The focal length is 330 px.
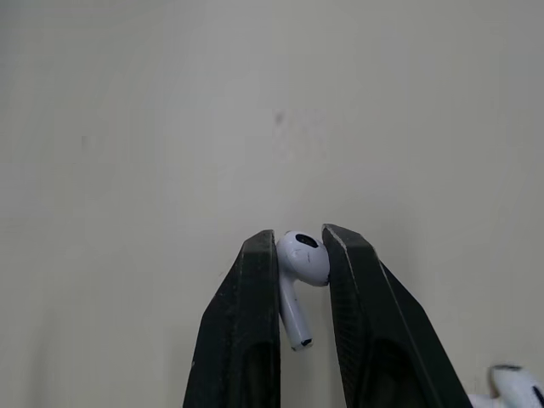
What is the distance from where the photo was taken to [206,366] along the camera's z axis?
5.8 centimetres

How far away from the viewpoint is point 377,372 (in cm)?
6.3

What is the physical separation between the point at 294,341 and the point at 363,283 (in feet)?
0.08

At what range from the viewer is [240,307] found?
0.216ft

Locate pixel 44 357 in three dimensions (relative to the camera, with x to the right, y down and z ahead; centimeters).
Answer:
(-7.7, 5.1, 11.0)

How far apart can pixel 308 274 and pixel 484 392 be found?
0.08 m

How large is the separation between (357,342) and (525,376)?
8.2 cm

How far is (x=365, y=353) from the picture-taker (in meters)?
0.06

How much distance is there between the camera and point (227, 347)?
0.199ft

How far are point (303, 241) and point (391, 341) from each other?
36 millimetres

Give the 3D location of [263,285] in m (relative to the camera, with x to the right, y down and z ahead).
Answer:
(-0.002, 0.017, 0.070)

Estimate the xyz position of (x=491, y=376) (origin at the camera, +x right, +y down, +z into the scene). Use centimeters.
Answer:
(7.2, 5.7, 10.9)

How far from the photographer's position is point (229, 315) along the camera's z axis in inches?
2.62

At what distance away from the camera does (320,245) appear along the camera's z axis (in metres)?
0.09

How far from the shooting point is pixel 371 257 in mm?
76

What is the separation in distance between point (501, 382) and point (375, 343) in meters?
0.08

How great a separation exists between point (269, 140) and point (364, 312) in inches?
3.38

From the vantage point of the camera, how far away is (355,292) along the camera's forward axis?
2.69 inches
